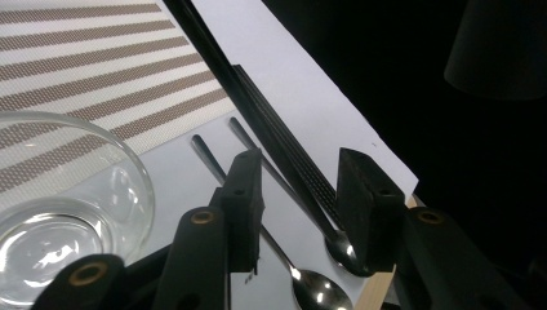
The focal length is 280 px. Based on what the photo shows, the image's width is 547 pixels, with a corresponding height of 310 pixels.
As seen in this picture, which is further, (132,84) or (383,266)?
(132,84)

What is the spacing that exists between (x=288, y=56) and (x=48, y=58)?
25.6 centimetres

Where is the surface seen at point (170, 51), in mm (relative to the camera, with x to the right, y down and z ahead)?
(-97, -98, 264)

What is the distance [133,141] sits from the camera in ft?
0.663

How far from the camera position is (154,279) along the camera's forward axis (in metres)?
0.064

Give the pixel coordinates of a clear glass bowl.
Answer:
(63,199)

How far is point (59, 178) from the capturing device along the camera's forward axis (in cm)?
16.7

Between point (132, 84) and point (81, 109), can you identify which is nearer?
point (81, 109)

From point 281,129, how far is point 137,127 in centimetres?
13.6

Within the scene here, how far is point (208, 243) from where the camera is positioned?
6.1 cm

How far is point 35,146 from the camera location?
16.8 centimetres

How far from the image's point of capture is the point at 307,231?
24.5cm

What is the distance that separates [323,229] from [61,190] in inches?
7.87

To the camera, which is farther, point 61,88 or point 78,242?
point 61,88

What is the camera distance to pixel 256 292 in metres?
0.196

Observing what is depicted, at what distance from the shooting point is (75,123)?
18.7 cm

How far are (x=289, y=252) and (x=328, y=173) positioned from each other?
4.04 inches

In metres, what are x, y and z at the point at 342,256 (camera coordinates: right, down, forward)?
(0.060, 0.088, 0.241)
